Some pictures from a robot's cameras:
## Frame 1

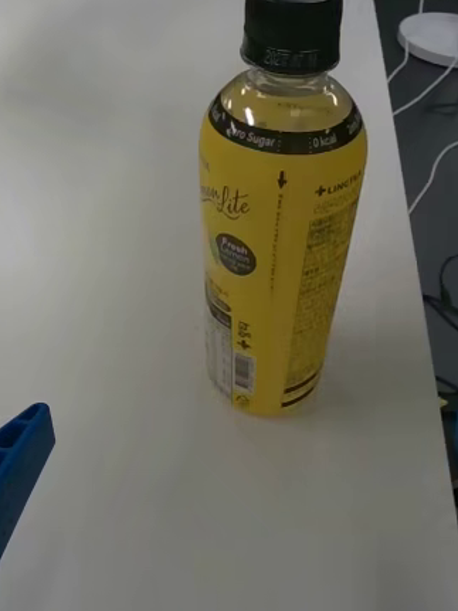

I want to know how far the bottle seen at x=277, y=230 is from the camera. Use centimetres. roughly 19.5 cm
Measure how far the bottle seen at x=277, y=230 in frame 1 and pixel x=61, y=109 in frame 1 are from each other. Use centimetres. roughly 37.8 cm
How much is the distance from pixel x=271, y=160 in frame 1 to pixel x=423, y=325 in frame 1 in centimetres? roughly 20.1 cm
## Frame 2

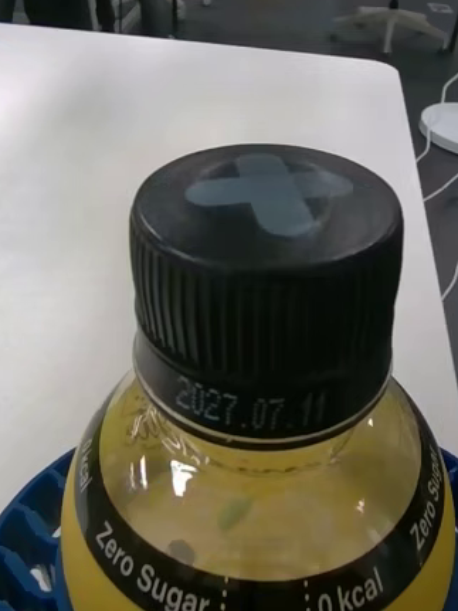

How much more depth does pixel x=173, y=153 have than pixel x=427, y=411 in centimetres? roughly 20.2 cm
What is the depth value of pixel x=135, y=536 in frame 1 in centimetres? roughly 26.1 cm
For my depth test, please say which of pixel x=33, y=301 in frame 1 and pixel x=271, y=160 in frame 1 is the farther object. pixel x=33, y=301 in frame 1
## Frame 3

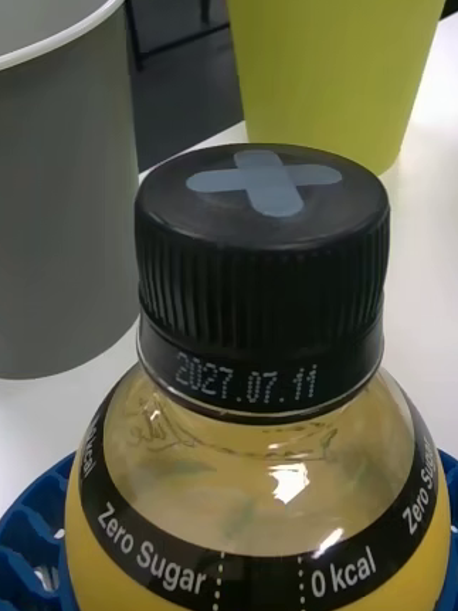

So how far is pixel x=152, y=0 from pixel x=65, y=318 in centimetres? roughly 299.7 cm
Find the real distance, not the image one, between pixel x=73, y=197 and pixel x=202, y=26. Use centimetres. roughly 262.7 cm
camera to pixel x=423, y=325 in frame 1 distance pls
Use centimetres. roughly 33.8 cm
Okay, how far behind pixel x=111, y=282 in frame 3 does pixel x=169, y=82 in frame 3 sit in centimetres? roughly 196.1 cm
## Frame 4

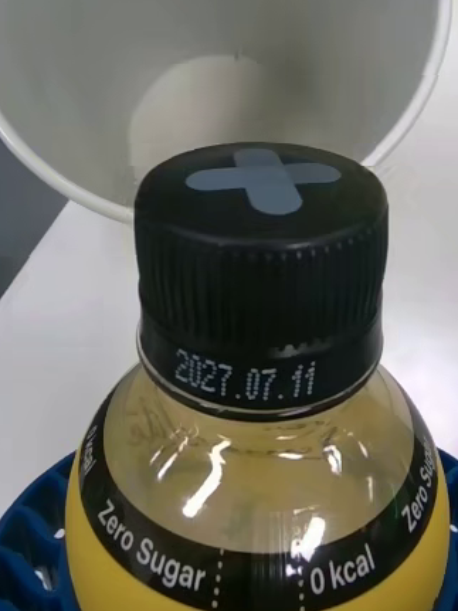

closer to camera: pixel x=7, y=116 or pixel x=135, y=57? pixel x=7, y=116
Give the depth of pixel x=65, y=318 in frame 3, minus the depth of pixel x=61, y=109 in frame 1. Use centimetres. -13.5 cm
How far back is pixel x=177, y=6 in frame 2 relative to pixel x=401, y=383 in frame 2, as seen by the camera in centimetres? roughly 293.7 cm
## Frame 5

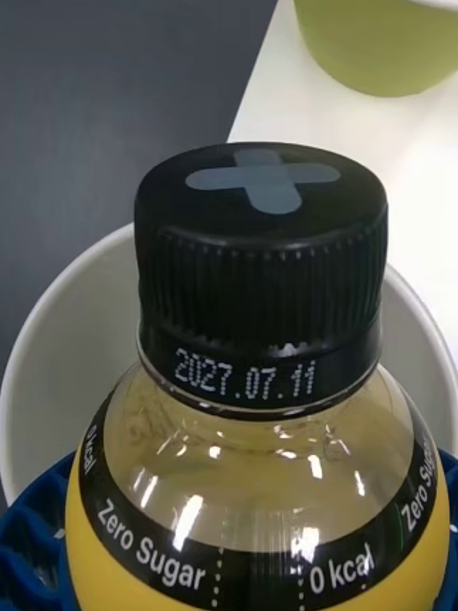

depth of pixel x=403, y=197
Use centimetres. roughly 45.7 cm
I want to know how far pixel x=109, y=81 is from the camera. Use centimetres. roughly 48.3 cm
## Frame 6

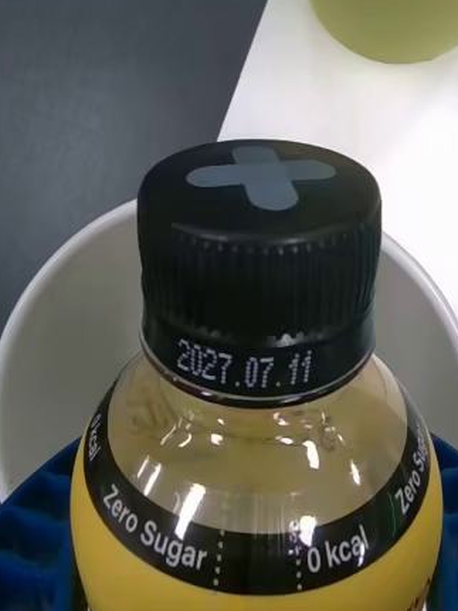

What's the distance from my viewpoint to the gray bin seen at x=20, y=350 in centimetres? roughly 24.7 cm
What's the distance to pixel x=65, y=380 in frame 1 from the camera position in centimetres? roughly 31.5 cm
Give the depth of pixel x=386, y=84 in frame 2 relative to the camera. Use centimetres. roughly 63.8 cm
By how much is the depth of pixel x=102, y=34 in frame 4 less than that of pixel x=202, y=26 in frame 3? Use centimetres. 224.3 cm
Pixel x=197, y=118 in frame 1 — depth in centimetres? roughly 48.8 cm
